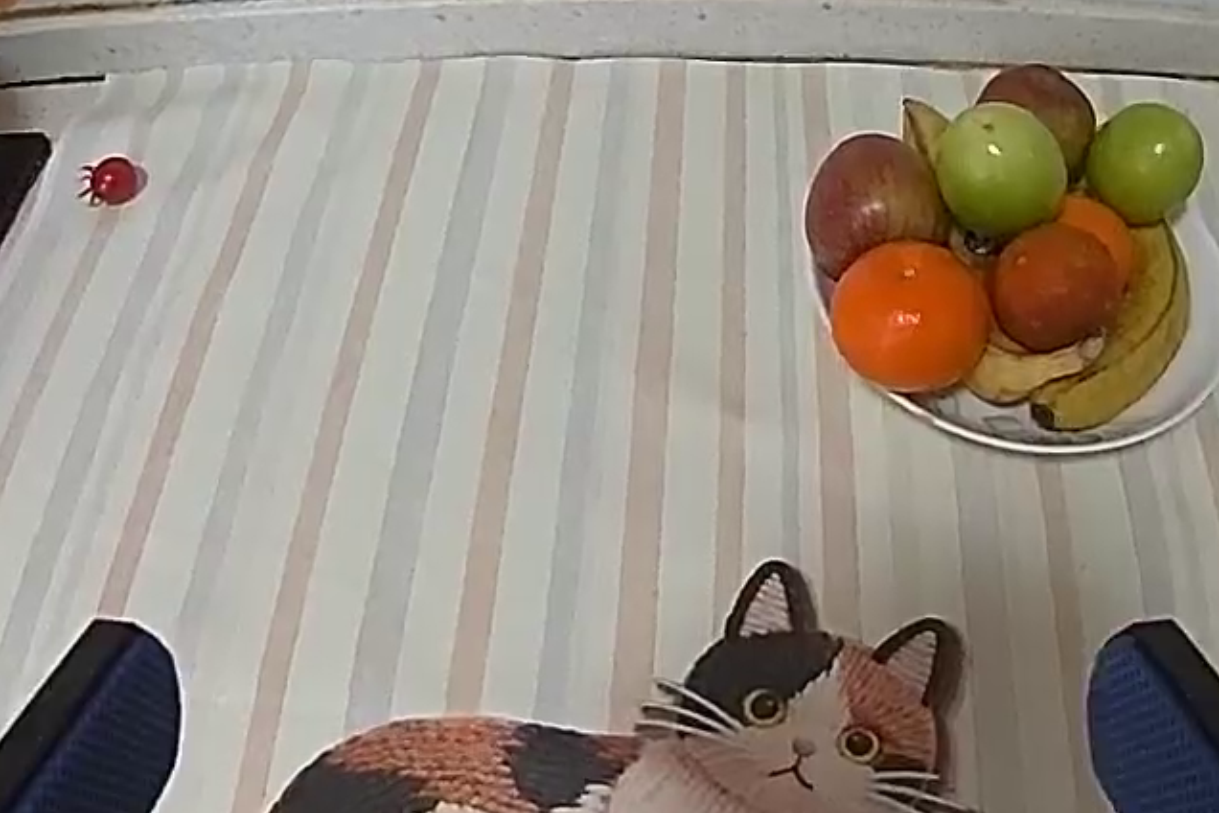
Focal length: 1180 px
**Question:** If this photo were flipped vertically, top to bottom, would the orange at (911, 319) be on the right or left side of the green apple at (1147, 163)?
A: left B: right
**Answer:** A

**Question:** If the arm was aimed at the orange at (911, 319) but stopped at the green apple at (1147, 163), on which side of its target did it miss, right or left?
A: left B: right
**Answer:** B

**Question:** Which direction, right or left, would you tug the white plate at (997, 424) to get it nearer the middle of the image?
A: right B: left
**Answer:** B

